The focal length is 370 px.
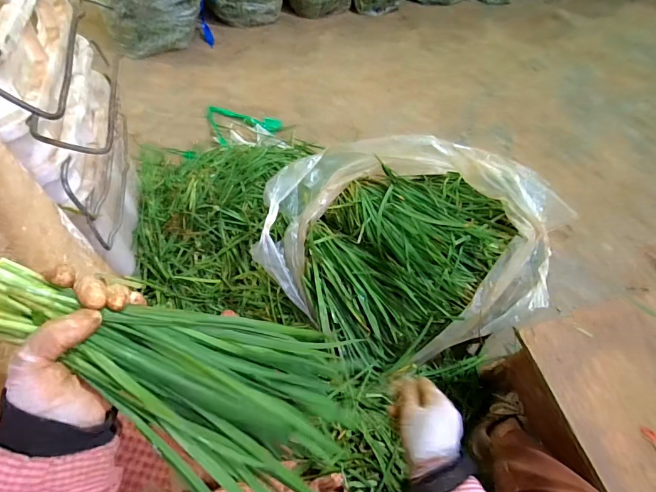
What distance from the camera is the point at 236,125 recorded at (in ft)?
3.977

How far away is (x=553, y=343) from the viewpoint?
58.3 cm

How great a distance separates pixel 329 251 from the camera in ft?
2.688

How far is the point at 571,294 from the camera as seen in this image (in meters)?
0.876

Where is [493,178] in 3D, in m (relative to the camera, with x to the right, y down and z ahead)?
(0.340, -0.138, 0.759)

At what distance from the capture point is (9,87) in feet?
1.611

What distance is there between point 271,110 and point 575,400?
118.5cm

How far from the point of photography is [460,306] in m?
0.746

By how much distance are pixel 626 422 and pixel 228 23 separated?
167.1 centimetres

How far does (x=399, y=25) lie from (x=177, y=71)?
36.63 inches

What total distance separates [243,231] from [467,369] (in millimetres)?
590

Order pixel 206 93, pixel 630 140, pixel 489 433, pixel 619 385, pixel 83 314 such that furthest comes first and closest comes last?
pixel 206 93
pixel 630 140
pixel 489 433
pixel 619 385
pixel 83 314

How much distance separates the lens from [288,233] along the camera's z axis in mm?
829

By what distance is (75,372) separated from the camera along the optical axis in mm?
253

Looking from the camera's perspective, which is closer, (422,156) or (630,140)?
(422,156)

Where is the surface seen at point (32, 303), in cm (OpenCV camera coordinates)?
(-19.0, 3.7, 23.8)

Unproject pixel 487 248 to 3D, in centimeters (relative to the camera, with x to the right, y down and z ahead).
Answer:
(31.4, 0.5, 72.9)

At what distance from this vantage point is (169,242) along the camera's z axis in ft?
2.886

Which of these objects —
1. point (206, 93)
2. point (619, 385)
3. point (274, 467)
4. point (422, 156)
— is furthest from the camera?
point (206, 93)

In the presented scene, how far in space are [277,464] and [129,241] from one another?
2.313 ft

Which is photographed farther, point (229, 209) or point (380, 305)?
point (229, 209)

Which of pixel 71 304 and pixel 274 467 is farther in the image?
pixel 274 467

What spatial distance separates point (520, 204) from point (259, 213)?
57.1 cm
